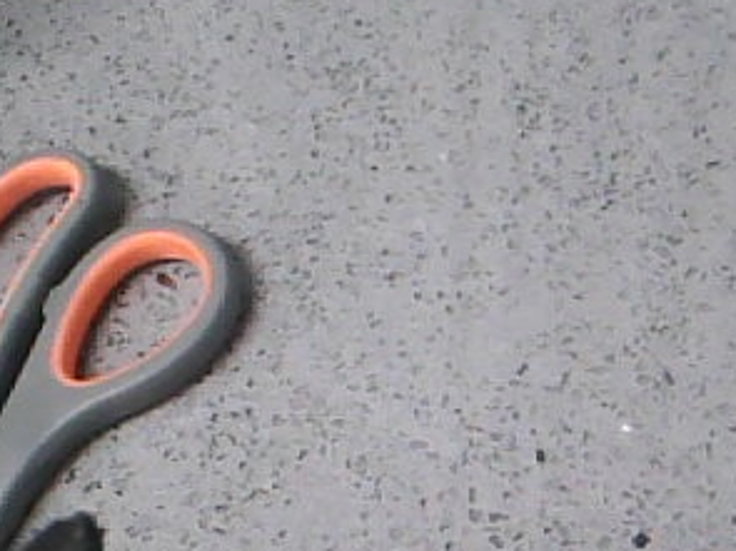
how far between the scissors near (31, 365) and the spot at (437, 367)
A rough figure will do. Answer in a sentence. Answer: Measured in 3D, the distance from the scissors near (31, 365) to the spot at (437, 367) is 9 cm.
I want to know how far the spot at (135, 307) is from the camera. A rough figure will do. Answer in a sentence. Answer: The camera sees the spot at (135, 307) at a depth of 29 cm.
Distance, the spot at (218, 459) to the spot at (350, 26)? A rough figure will do. Answer in a sentence. Answer: From the spot at (218, 459) to the spot at (350, 26) it is 13 cm.
How far is the scissors near (31, 365) from where the picture was taken? A rough figure will do. Answer in a sentence. Answer: In this image, the depth of the scissors near (31, 365) is roughly 28 cm.
Is the spot at (432, 474) farther from the camera than the spot at (13, 175)? (Y/N) Answer: N
Please compute the straight-line distance between the spot at (13, 175) and the spot at (432, 474). A rough figure will do. Answer in a sentence. Answer: The segment joining the spot at (13, 175) and the spot at (432, 474) has a length of 13 cm.
Between the spot at (350, 26) and the spot at (437, 367), which is further from where the shot was taken? Answer in a sentence. Answer: Of the spot at (437, 367) and the spot at (350, 26), the more remote from the camera is the spot at (350, 26).
If I'm looking through this camera, how far away is the spot at (93, 198)? A rough figure will do. Answer in a sentence. Answer: The spot at (93, 198) has a depth from the camera of 30 cm.
